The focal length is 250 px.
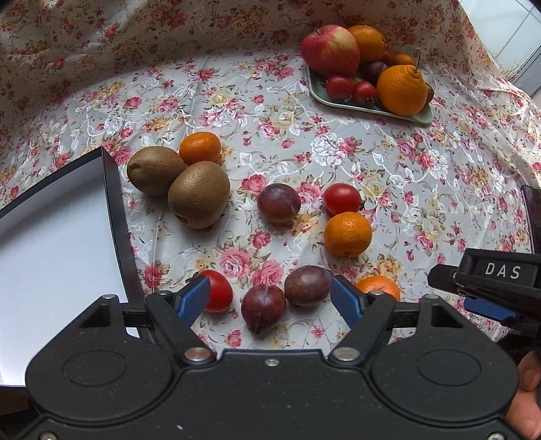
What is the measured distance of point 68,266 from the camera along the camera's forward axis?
196mm

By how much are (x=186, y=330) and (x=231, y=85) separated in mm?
291

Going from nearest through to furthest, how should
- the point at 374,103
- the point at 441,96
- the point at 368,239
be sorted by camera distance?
the point at 368,239 < the point at 374,103 < the point at 441,96

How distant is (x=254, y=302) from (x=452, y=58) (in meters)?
0.537

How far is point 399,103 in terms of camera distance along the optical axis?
0.253m

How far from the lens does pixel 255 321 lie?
179mm

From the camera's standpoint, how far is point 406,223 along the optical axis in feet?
0.779

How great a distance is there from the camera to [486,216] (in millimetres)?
248

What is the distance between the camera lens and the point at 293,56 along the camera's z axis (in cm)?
30.7

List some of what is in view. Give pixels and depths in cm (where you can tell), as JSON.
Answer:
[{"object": "green tray", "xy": [419, 117], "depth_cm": 27.9}, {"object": "white box", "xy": [51, 237]}, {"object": "mandarin", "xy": [347, 234], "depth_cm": 19.4}, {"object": "floral cloth", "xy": [406, 176], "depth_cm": 25.4}]

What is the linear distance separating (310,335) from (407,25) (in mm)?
451

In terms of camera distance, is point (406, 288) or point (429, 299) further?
point (406, 288)

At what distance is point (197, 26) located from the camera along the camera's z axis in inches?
10.56

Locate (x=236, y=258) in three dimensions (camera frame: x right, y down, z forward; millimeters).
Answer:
(-32, 33, 215)

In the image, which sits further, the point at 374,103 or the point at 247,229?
the point at 374,103

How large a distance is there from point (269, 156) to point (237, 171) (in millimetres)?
36

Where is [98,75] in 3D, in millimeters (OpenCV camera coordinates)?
(-281, -232, 282)

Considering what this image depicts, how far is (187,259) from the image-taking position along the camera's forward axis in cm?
21.1
